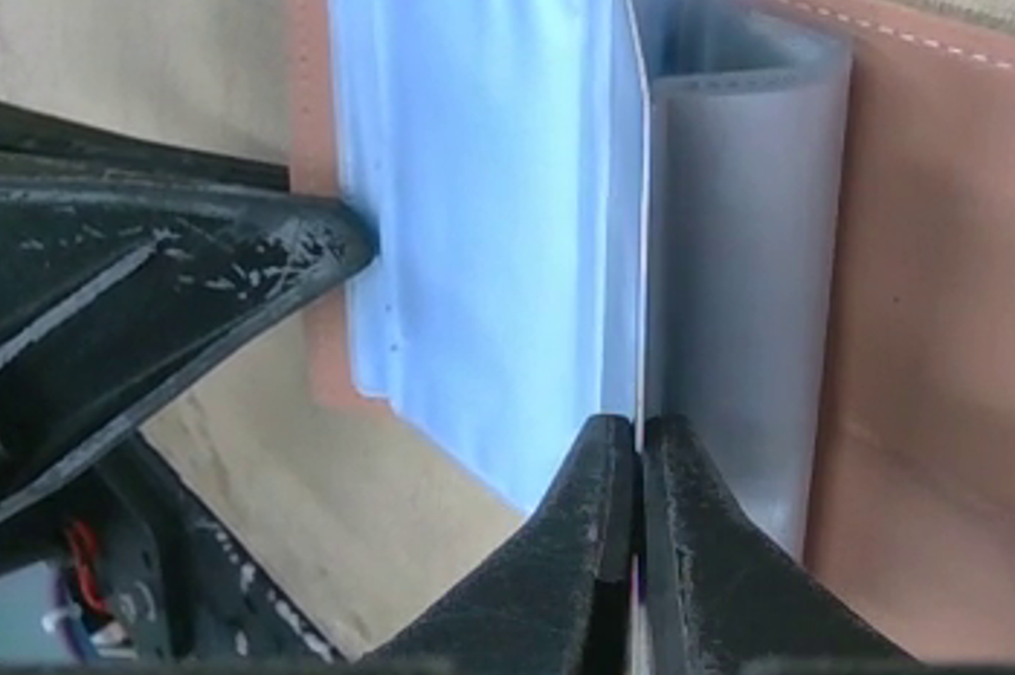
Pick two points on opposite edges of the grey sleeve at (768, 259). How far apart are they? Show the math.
True size ~ 2.2 cm
Edge pixels: (651, 264), (833, 257)
Size in the image = sqrt((833 - 651)**2 + (264 - 257)**2) = 182 px
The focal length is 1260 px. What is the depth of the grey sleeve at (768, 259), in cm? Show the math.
Distance = focal length * true size / size in the image = 1260 * 2.2 / 182 = 15.2 cm
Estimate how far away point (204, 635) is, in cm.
39.9
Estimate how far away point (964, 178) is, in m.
0.142
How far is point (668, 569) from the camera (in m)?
0.098
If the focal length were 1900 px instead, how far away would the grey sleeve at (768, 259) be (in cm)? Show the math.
Distance = focal length * true size / size in the image = 1900 * 2.2 / 182 = 23.0 cm
